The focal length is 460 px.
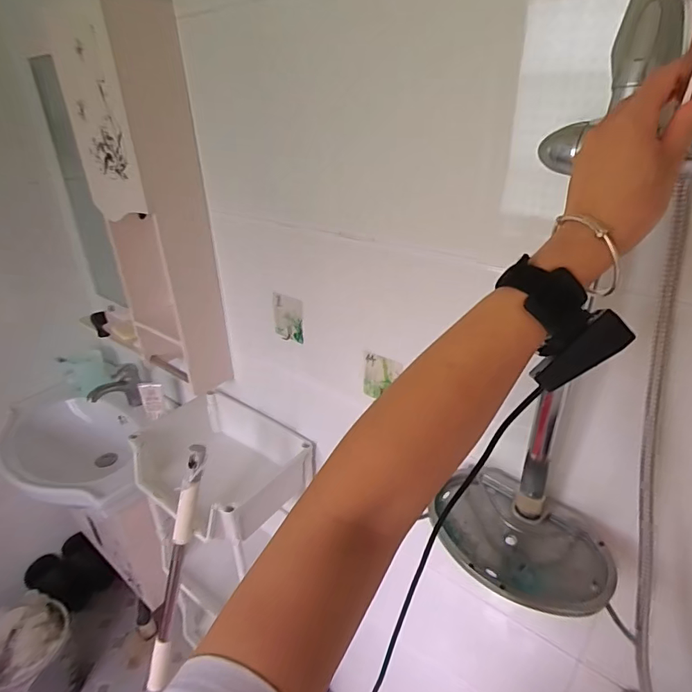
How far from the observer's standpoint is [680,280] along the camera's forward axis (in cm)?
44.4

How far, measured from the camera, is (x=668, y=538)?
0.541 meters

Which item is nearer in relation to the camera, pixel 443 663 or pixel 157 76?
pixel 157 76

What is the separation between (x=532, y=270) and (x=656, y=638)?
62.1 centimetres

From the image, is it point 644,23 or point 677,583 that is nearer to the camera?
point 644,23

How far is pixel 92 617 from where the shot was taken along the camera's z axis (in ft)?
4.968

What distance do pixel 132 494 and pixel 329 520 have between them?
36.45 inches

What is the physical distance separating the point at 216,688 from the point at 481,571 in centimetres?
41.4

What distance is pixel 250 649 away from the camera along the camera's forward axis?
9.38 inches

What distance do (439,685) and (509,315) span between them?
1435mm

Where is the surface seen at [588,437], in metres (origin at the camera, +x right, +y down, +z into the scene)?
(0.297, 0.113, 0.561)

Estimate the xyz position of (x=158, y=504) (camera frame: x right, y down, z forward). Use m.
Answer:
(-0.417, 0.352, 1.017)

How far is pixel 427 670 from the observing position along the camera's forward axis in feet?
4.390

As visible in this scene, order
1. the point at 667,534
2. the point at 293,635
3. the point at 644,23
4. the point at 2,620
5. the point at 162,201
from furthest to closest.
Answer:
the point at 2,620 → the point at 162,201 → the point at 667,534 → the point at 644,23 → the point at 293,635

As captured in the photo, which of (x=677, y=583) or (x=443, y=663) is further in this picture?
(x=443, y=663)

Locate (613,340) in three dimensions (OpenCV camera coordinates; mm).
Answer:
(187, -4, 319)

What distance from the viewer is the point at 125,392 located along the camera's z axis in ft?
4.090

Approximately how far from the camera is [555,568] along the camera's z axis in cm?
57.5

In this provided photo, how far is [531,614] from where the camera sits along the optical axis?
1.311 m

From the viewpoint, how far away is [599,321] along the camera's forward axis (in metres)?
0.315

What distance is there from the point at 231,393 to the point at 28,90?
2.688 ft

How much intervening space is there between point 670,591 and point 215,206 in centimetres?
91.6

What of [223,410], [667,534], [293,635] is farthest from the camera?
[223,410]
